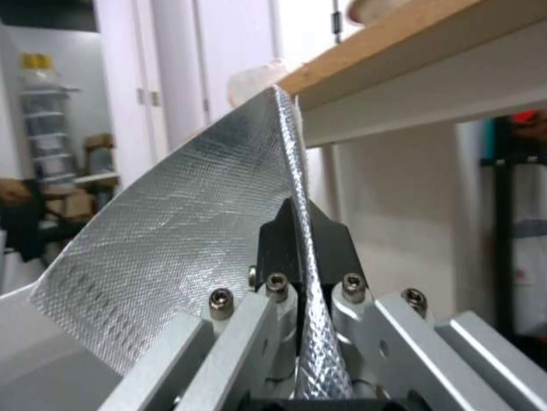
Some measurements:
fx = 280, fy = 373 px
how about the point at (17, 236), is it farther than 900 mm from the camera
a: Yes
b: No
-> a
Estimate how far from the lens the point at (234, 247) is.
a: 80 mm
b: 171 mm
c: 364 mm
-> b
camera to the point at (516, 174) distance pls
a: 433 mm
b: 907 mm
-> b
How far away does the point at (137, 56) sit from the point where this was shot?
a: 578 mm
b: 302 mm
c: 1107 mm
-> c
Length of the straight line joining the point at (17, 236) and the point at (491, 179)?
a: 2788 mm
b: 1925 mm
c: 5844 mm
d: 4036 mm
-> a
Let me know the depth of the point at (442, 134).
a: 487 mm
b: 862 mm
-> b
